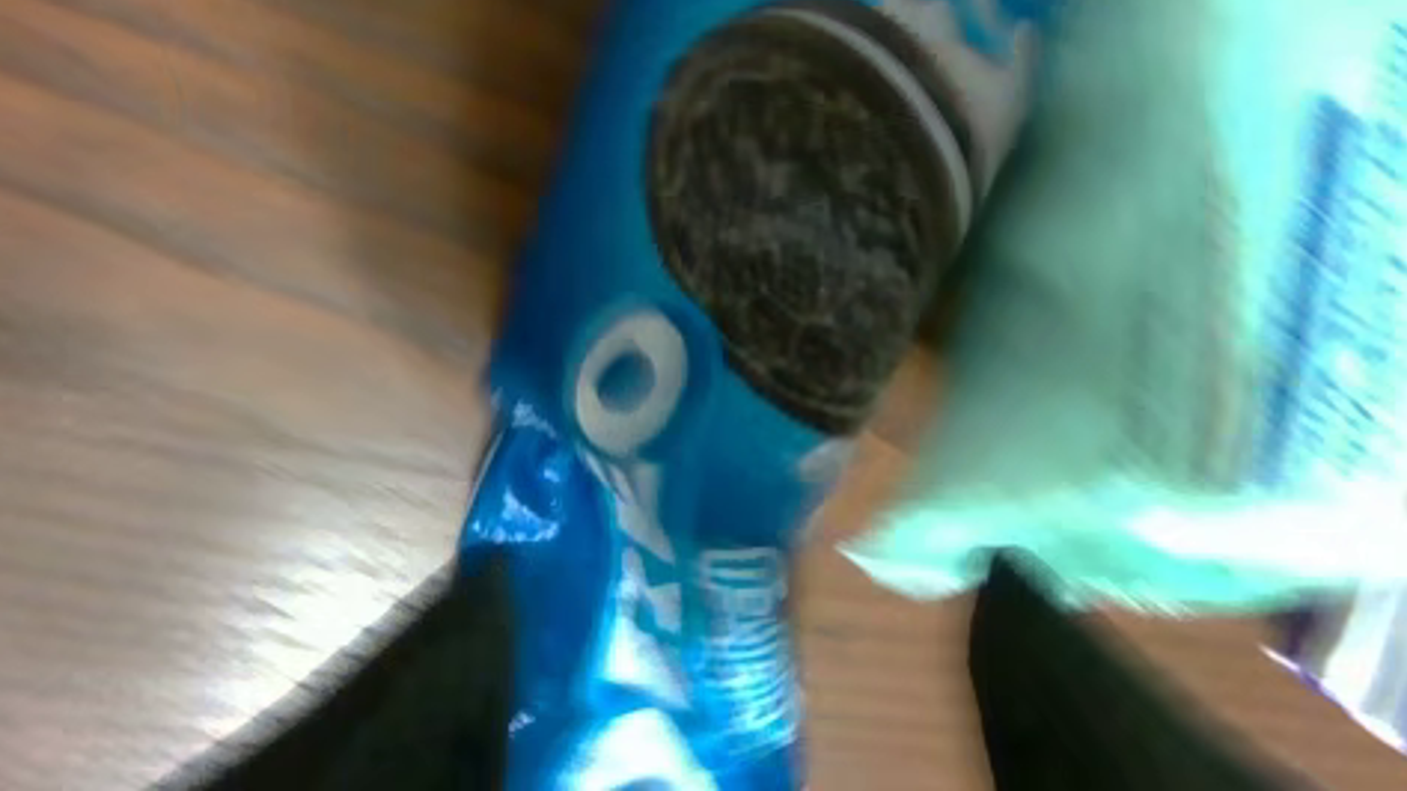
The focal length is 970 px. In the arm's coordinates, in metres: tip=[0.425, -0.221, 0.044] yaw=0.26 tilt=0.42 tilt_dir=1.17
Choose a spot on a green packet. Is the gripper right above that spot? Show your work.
Green packet: at (1259, 275)
Where the gripper would land: (704, 558)
Error right in the picture ≈ 0.064 m
Error up in the picture ≈ 0.031 m
Picture right, in the arm's axes = (cos(yaw), sin(yaw)) = (cos(0.26), sin(0.26)) = (0.966, 0.257)
Picture up, in the arm's axes = (-sin(yaw), cos(yaw)) = (-0.257, 0.966)
Move = error right × picture right + error up × picture up = 0.064 × (0.966, 0.257) + 0.031 × (-0.257, 0.966) = (0.054, 0.046) m
New position = tip + move = (0.425, -0.221) + (0.054, 0.046) = (0.479, -0.175) m
Distance to move = √(0.054² + 0.046²) = 0.071 m
Lined up (within 0.02 m)? 0.071 ≥ 0.02, so no
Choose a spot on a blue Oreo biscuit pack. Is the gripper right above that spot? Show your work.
Blue Oreo biscuit pack: at (804, 102)
Where the gripper would land: (704, 558)
Error right in the picture ≈ 0.011 m
Error up in the picture ≈ 0.049 m
Picture right, in the arm's axes = (cos(yaw), sin(yaw)) = (cos(0.26), sin(0.26)) = (0.966, 0.257)
Picture up, in the arm's axes = (-sin(yaw), cos(yaw)) = (-0.257, 0.966)
Move = error right × picture right + error up × picture up = 0.011 × (0.966, 0.257) + 0.049 × (-0.257, 0.966) = (-0.002, 0.050) m
New position = tip + move = (0.425, -0.221) + (-0.002, 0.050) = (0.423, -0.171) m
Distance to move = √((-0.002)² + 0.050²) = 0.050 m
Lined up (within 0.02 m)? 0.050 ≥ 0.02, so no
